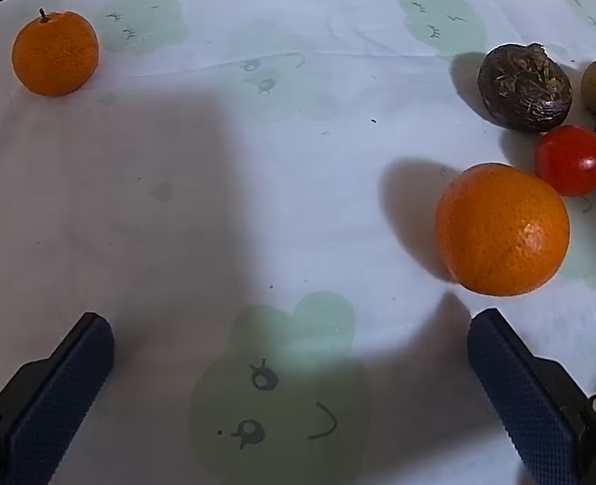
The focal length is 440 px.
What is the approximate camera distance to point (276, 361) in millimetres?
111

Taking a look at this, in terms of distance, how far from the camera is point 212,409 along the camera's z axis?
0.345ft

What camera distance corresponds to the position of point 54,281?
0.397ft

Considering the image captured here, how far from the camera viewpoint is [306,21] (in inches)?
7.21

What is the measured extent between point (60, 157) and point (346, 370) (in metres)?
0.12

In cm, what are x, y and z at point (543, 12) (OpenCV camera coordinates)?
(14.5, -12.9, 19.8)

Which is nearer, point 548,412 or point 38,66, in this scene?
point 548,412

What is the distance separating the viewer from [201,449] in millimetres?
100

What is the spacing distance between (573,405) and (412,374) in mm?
48

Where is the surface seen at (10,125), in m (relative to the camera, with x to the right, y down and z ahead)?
(-0.125, -0.047, 0.154)

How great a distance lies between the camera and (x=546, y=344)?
0.11 m

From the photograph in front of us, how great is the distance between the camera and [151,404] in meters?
0.10

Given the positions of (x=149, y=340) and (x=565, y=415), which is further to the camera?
(x=149, y=340)

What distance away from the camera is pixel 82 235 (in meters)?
0.13

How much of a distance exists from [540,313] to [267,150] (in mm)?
104

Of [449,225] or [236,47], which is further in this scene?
[236,47]

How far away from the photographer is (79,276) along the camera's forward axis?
12.2 cm

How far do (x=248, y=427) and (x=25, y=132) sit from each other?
144 mm

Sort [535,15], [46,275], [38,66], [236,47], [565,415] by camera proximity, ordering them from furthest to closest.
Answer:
1. [535,15]
2. [236,47]
3. [38,66]
4. [46,275]
5. [565,415]

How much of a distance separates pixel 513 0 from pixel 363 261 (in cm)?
19.3

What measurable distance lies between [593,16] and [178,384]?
296mm

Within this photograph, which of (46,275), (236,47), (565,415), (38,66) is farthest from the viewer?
(236,47)

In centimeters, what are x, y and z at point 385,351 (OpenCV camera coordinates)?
(2.3, 2.9, 11.3)
